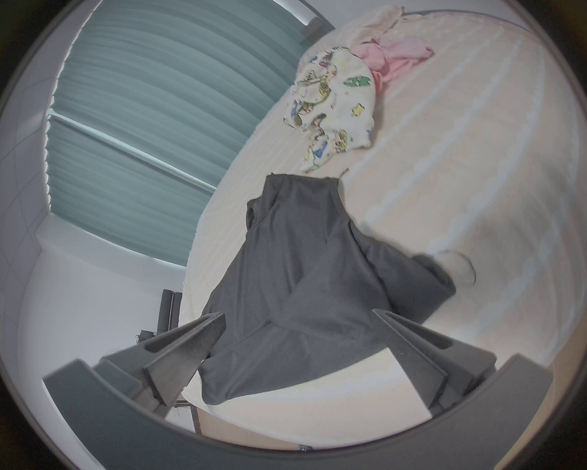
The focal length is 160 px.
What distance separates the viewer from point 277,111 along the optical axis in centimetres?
74.4

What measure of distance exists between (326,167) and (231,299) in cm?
36.1

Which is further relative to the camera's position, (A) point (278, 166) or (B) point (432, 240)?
(A) point (278, 166)

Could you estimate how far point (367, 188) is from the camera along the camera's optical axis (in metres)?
0.193

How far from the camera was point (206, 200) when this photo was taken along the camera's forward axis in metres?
1.658

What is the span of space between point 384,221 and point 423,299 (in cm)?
9.2

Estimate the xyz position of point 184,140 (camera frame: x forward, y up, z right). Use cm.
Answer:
(115.9, 87.5, -100.2)

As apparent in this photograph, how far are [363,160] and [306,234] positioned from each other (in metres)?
0.142

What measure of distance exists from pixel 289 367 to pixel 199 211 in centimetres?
197.2

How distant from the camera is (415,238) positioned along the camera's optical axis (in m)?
0.133

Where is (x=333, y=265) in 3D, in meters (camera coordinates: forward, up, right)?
(0.186, -0.036, 0.049)

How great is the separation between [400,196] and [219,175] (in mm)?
1721

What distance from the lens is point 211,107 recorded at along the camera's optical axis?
104.1 cm

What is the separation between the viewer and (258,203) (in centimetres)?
37.4

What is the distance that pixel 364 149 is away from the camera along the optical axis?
21.5cm

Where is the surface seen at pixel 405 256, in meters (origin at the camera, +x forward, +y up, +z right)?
(0.128, -0.020, 0.104)

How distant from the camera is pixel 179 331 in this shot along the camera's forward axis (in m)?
0.057

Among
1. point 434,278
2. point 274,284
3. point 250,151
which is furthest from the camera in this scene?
point 250,151

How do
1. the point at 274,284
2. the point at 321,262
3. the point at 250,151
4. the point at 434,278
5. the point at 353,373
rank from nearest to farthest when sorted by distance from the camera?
the point at 434,278 < the point at 353,373 < the point at 321,262 < the point at 274,284 < the point at 250,151

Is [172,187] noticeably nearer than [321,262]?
No

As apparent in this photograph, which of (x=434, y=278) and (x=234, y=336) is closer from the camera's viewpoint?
(x=434, y=278)

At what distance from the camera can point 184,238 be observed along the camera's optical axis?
1931 mm

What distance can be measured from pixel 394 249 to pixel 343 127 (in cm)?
19.7
